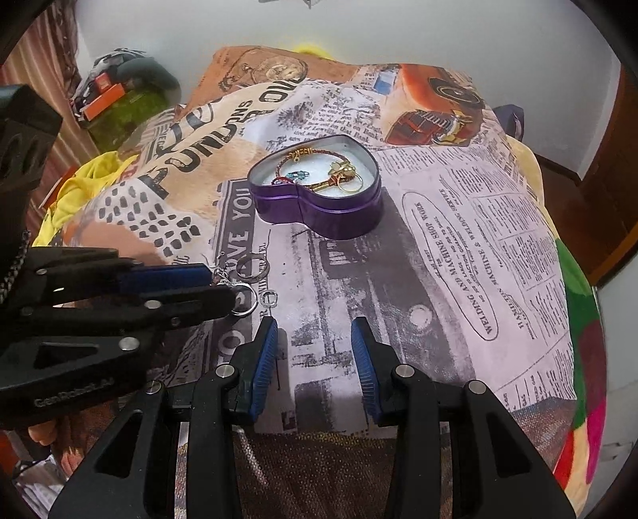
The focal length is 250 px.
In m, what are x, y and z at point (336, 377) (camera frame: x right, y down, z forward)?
(0.012, 0.055, 0.110)

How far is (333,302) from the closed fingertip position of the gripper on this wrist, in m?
0.021

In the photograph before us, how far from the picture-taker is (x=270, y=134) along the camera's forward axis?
0.798ft

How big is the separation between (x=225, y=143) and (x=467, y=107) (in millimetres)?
488

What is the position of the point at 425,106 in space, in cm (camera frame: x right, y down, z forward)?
(23.2, -31.9, 38.6)

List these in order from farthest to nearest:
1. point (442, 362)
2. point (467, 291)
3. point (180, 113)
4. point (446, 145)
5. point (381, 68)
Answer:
1. point (180, 113)
2. point (381, 68)
3. point (446, 145)
4. point (467, 291)
5. point (442, 362)

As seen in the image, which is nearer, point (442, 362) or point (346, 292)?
point (442, 362)

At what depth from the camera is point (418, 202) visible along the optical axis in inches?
7.10

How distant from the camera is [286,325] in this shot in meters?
0.132

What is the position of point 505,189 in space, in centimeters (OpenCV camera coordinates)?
(19.5, -7.5, 18.2)

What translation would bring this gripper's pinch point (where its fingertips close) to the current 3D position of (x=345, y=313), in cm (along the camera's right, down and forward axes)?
(1.8, -1.0, 0.2)

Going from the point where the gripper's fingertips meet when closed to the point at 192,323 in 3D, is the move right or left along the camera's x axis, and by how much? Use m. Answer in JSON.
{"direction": "left", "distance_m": 0.057}

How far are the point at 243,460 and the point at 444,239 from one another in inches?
7.06

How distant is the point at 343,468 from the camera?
0.079 meters

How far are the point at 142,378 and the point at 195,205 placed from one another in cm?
16.7

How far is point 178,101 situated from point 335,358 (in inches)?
76.02

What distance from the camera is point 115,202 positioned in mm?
172

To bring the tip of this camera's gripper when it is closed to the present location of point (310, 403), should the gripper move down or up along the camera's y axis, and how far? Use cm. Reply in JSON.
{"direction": "down", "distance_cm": 2.9}

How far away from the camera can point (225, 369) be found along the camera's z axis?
0.248 ft

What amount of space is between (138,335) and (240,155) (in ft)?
0.711

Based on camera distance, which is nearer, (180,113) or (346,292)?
(346,292)

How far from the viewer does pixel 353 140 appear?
193 millimetres

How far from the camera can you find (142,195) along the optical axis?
18.1cm

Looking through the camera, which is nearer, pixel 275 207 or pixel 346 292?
pixel 346 292

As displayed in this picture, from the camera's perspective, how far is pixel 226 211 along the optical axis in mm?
197

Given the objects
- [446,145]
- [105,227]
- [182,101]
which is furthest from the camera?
[182,101]

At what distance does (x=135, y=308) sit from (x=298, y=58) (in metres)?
0.672
